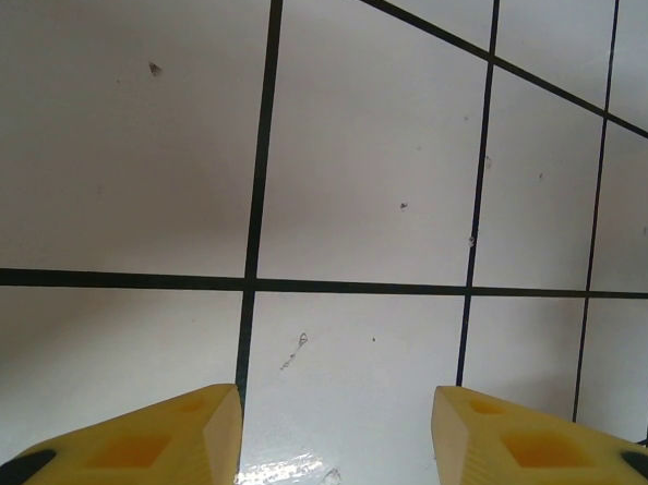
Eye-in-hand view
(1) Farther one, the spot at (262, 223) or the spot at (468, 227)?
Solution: The spot at (468, 227)
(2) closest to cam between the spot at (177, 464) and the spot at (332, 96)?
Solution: The spot at (177, 464)
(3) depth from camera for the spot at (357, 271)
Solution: 15.2 centimetres
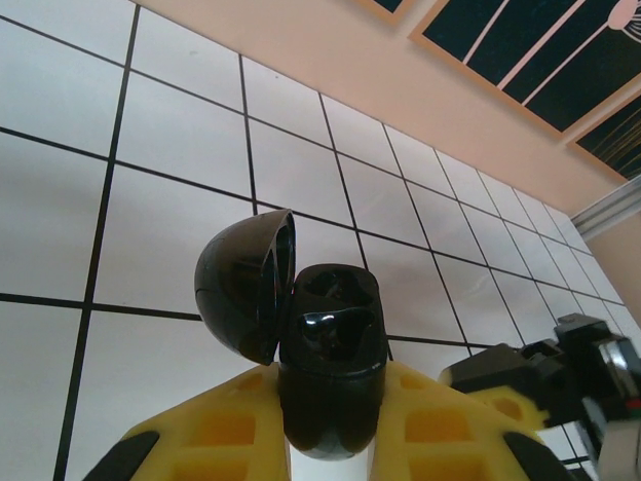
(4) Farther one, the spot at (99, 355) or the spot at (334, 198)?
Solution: The spot at (334, 198)
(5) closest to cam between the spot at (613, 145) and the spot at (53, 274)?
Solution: The spot at (53, 274)
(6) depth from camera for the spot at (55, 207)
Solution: 21.5 centimetres
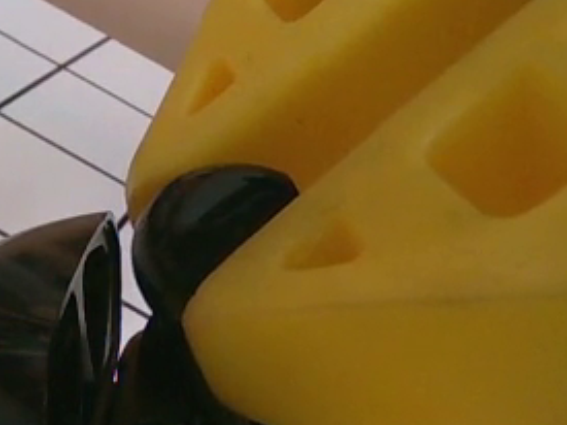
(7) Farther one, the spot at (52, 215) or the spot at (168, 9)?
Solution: The spot at (168, 9)
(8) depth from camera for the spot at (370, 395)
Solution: 6.2 centimetres
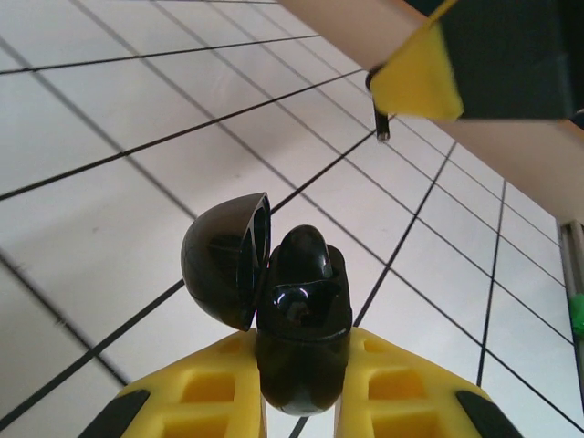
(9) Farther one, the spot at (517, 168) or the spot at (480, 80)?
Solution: The spot at (517, 168)
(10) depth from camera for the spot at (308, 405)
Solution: 7.4 centimetres
